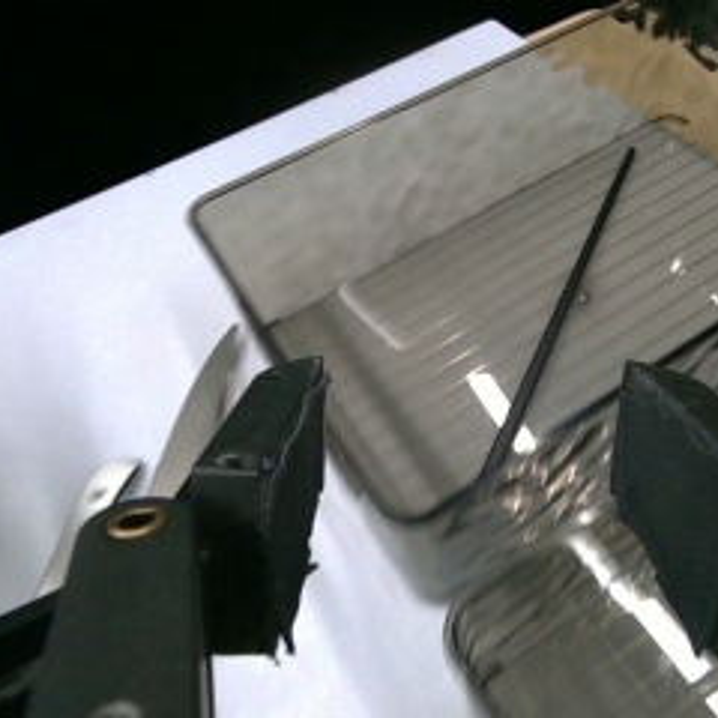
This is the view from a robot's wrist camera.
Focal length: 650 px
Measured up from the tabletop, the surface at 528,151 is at 21 mm.
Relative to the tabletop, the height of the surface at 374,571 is 0 mm.
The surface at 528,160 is 16 mm above the tabletop.
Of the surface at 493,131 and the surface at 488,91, the surface at 488,91 is higher.
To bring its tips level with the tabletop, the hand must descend 129 mm.
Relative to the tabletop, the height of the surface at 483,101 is 58 mm.
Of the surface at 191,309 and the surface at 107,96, the surface at 191,309 is lower.
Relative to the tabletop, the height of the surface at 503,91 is 58 mm.
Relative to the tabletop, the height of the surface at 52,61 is 46 mm.
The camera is 225 mm above the tabletop.
